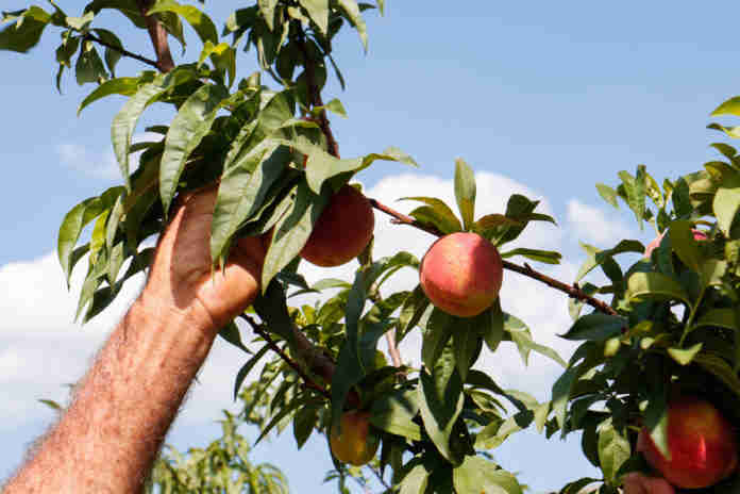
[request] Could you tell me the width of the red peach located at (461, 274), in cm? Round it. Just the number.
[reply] 7
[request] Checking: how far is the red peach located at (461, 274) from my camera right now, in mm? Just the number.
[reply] 853
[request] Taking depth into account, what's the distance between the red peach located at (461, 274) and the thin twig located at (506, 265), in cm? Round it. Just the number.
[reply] 7
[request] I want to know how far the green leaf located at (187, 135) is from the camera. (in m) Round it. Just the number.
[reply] 0.88
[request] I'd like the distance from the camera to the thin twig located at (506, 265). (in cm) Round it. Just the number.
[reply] 91
